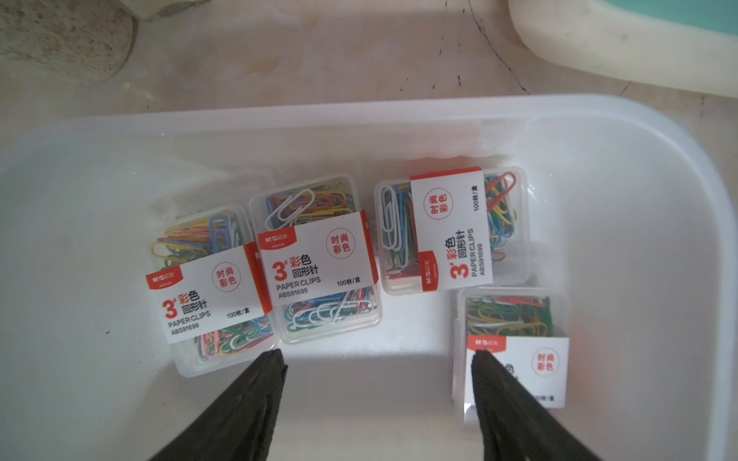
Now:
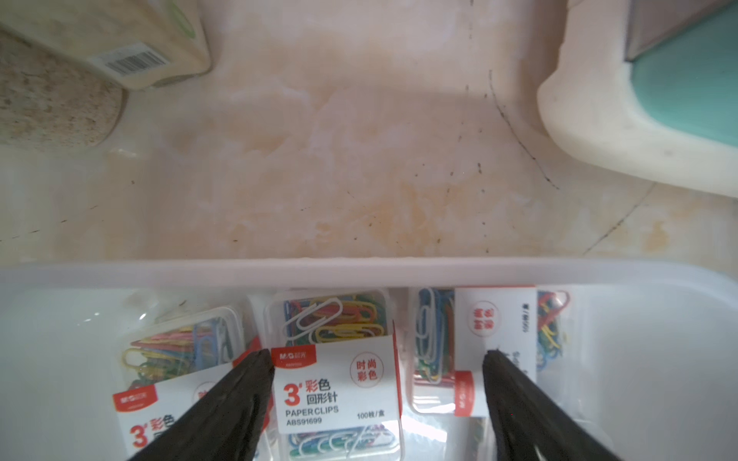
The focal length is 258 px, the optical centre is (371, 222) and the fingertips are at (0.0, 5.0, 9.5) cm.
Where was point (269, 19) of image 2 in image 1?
out of view
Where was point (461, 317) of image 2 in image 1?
[418, 205]
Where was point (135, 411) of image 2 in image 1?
[165, 288]
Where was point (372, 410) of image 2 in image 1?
[349, 278]
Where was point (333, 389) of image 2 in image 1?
[314, 263]
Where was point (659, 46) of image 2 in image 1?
out of view
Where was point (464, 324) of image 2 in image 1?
[422, 211]
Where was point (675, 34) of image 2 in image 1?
out of view
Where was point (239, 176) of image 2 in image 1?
[239, 97]
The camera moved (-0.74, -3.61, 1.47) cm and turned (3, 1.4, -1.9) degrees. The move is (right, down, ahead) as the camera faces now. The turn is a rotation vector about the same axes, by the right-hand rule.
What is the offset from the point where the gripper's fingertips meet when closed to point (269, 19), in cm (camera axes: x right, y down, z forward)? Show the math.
Same point in image 1: out of view, so can't triangulate
Estimated depth ≈ 11.8 cm
Right of the camera ≈ -4.7 cm
Down from the camera ≈ -8.7 cm
Offset = (right, down, depth) - fingertips = (-4.7, -8.7, 11.8) - (0.0, 5.0, 9.5) = (-4.7, -13.7, 2.3) cm
Would closing now pinch that exact spot? no
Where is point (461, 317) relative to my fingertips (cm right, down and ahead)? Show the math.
Same point in image 1: (418, 205)
Lens distortion: small
Corrected for the turn = (418, 205) rotated by (-3, -1.4, 1.9) degrees = (412, 220)
Disparity in y = 220 - 317 = -97 px
Pixels from centre = 220 - 222 = -2 px
Depth = (focal length * move down - pixels from centre * move ahead) / disparity = (258 * (-3.61) - (-2) * 1.47) / (-97) = (-931.38 - (-2.94)) / (-97) = -928.44 / (-97) = 9.6 cm
Right of the camera ≈ 3.3 cm
Down from the camera ≈ 3.3 cm
Offset = (right, down, depth) - fingertips = (3.3, 3.3, 9.6) - (0.0, 5.0, 9.5) = (3.3, -1.7, 0.1) cm
Would closing now pinch that exact spot? maybe
